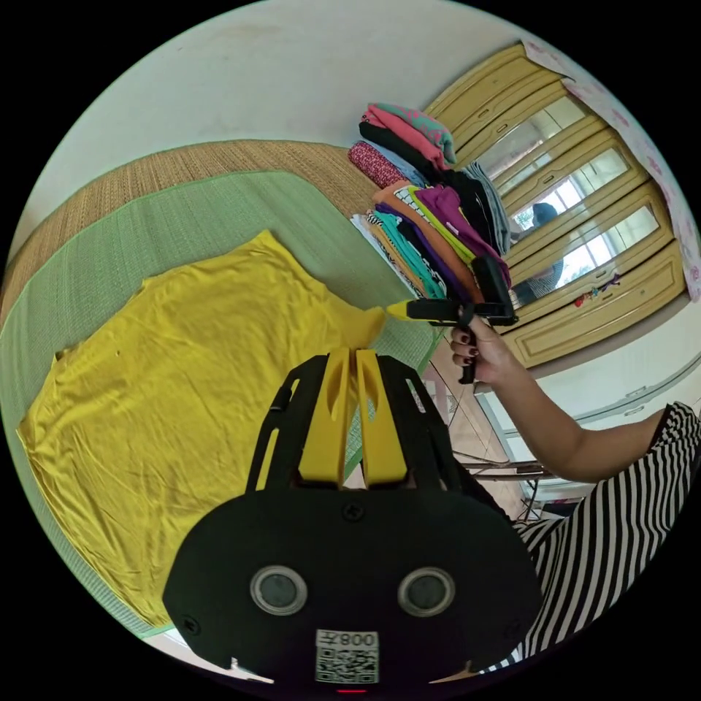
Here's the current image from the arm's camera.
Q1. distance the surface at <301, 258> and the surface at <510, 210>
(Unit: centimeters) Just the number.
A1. 126

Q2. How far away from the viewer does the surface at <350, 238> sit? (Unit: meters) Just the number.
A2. 0.46

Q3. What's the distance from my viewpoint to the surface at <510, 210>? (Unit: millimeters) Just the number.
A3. 780

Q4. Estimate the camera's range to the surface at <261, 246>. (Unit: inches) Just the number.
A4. 12

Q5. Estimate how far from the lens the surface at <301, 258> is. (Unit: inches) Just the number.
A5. 14

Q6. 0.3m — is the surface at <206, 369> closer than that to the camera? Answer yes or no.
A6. Yes

